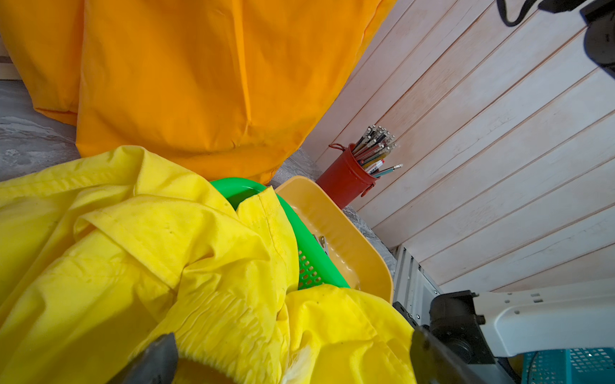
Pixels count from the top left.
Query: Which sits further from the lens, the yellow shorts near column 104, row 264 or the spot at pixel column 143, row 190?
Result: spot at pixel column 143, row 190
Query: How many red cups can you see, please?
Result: There is one red cup.
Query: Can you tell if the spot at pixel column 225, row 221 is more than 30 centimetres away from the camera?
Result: No
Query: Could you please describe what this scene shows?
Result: A crumpled bright yellow garment fills the foreground, partly covering a green perforated basket, with a large piece of orange fabric behind it. A yellow tray and a red cup full of pencils or similar sticks stand next to a pale wood-plank wall. Part of a white and black robot arm is visible at the lower right.
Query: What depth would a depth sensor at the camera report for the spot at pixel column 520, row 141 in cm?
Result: 53.4
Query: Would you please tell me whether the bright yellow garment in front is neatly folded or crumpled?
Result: Crumpled
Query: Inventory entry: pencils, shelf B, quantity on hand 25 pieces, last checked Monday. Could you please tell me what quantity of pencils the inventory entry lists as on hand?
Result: The entry lists 25 pieces on hand.
